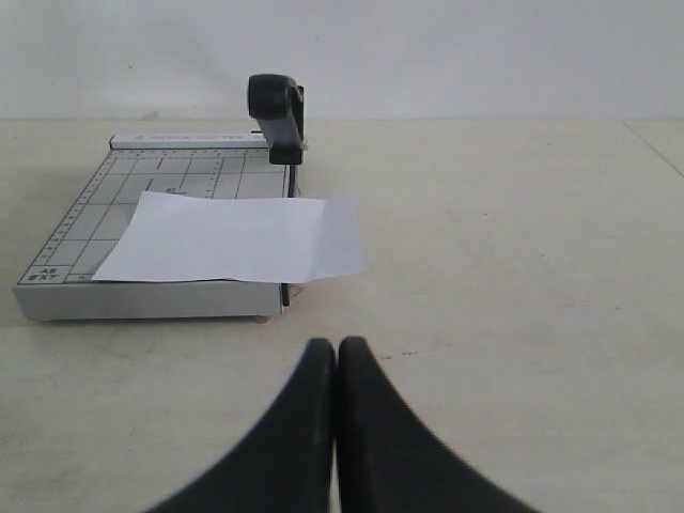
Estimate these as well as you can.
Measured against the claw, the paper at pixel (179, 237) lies left.
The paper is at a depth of 40 centimeters.
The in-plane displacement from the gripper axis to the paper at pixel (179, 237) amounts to 12 centimeters left and 7 centimeters down.
